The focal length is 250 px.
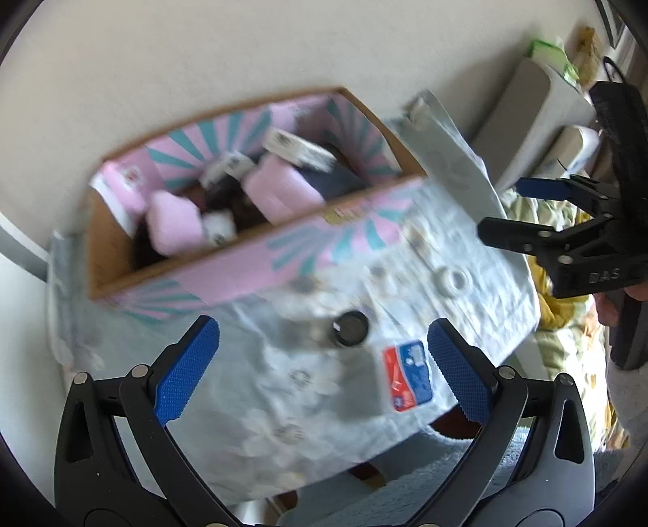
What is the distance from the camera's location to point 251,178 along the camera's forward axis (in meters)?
0.236

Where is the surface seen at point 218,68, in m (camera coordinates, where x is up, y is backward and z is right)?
(0.197, -0.175, -0.106)

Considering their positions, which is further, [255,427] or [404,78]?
[404,78]

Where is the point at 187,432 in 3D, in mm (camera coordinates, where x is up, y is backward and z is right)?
(-182, -194, -148)

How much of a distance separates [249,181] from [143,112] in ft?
0.495

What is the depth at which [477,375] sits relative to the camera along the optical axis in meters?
0.065

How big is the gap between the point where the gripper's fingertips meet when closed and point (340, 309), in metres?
0.150

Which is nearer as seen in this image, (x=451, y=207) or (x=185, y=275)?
(x=185, y=275)

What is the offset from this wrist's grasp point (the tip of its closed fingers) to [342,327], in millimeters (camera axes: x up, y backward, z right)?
(-32, -129, 20)

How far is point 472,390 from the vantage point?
0.216ft

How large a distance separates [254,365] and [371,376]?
0.128 meters

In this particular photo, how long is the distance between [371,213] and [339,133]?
0.146 metres

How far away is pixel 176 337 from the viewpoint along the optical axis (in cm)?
24.0

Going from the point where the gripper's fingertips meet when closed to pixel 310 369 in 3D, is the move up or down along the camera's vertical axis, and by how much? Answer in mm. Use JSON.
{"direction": "down", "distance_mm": 77}

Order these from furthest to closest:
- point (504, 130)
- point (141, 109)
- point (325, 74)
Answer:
point (504, 130) > point (325, 74) > point (141, 109)

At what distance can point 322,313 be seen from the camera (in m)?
0.275

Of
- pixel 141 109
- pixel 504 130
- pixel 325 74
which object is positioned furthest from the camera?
pixel 504 130

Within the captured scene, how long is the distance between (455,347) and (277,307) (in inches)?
8.46

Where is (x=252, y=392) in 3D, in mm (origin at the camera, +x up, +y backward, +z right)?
(-135, -231, -75)

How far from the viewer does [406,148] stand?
22.3 cm

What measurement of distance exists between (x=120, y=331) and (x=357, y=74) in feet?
1.454

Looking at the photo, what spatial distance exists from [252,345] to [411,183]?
0.230 meters

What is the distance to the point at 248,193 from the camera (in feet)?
0.776

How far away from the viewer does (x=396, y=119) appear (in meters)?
0.367

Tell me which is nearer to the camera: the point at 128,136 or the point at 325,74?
the point at 128,136

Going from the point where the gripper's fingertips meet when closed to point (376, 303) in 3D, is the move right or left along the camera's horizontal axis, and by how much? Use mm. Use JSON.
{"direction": "right", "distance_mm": 61}

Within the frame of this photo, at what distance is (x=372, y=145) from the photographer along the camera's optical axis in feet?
0.841
